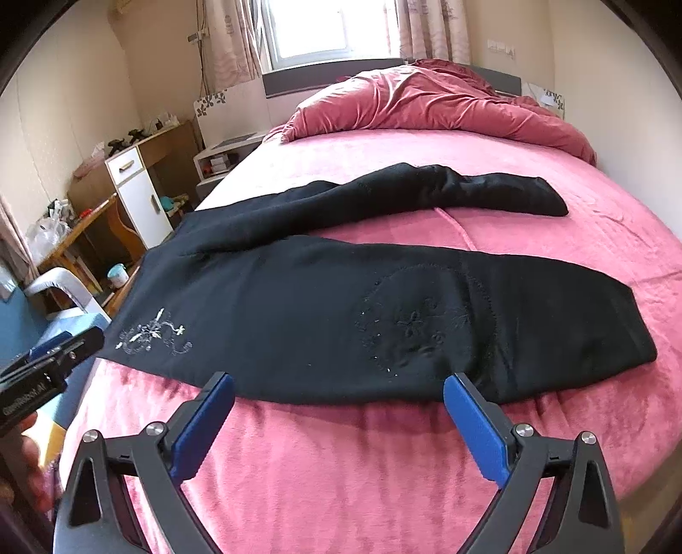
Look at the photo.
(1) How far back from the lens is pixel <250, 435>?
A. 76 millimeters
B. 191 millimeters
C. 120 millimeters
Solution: B. 191 millimeters
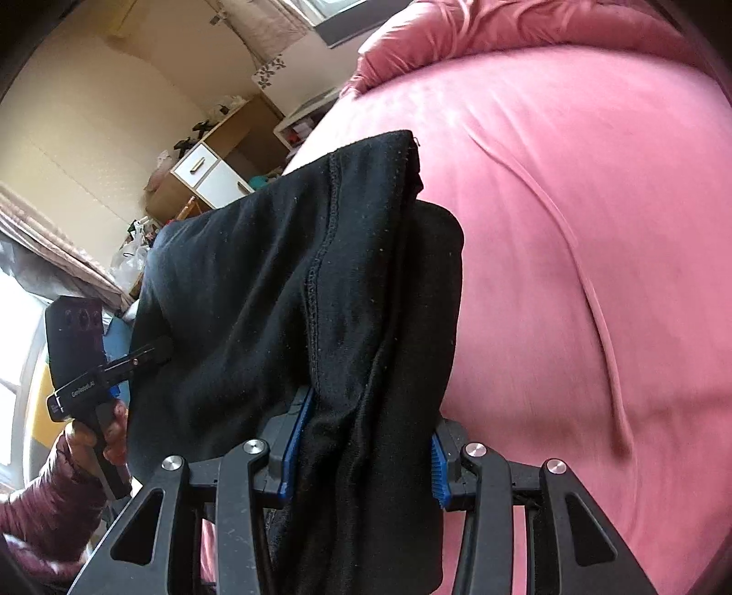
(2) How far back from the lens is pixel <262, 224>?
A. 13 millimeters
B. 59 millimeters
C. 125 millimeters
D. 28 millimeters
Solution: C. 125 millimeters
